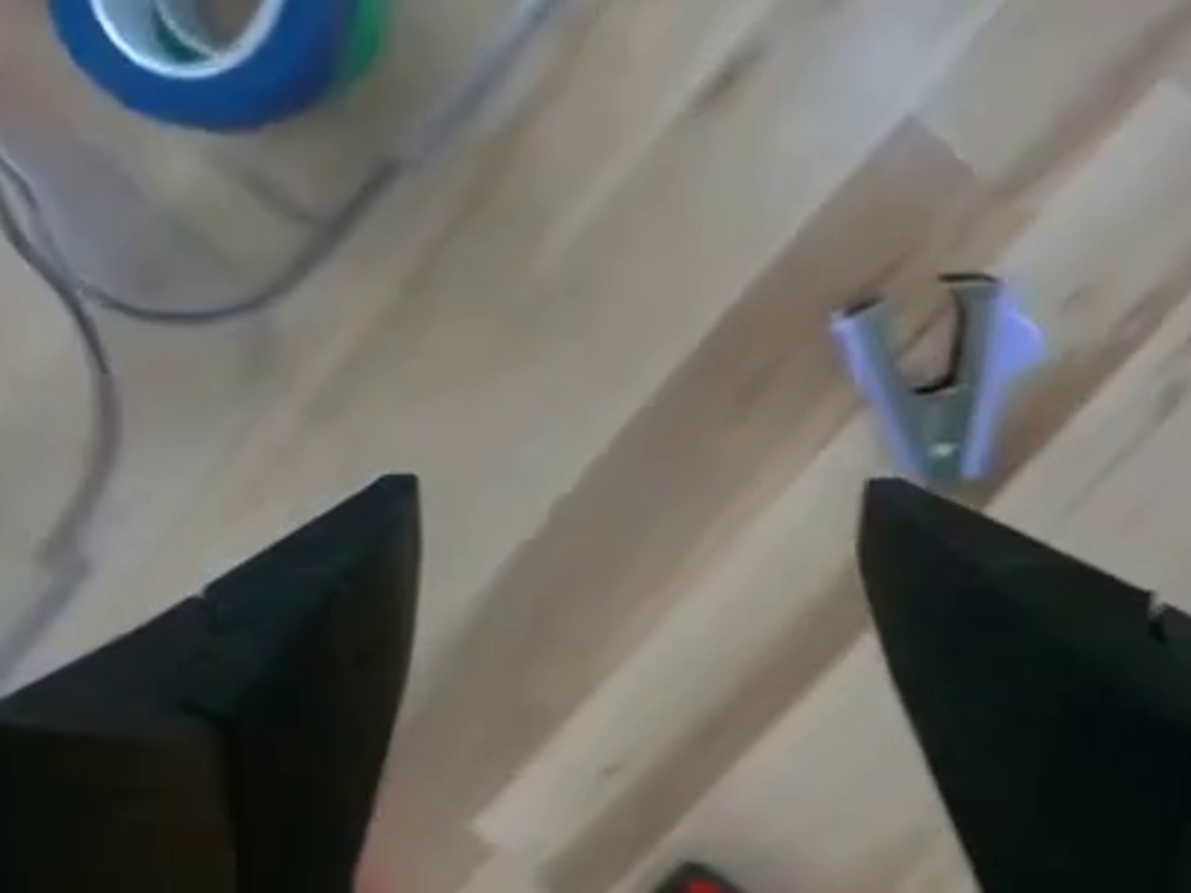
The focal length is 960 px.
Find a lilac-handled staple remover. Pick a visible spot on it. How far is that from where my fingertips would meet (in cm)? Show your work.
Where the fingertips would meet: at (644, 538), depth ~ 11.0 cm
Lilac-handled staple remover: at (938, 417), depth ~ 24.3 cm
Ahead = object depth - fingertip depth = 24.3 - 11.0 = 13.3 cm
Right of the fingertips ~ 8.8 cm
Down from the fingertips ~ -0.7 cm
Distance = sqrt(ahead**2 + right**2 + down**2) = sqrt(13.3**2 + 8.8**2 + (-0.7)**2) = 16.0 cm
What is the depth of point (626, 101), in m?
0.250
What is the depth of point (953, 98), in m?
0.246
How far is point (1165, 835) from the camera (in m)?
0.061
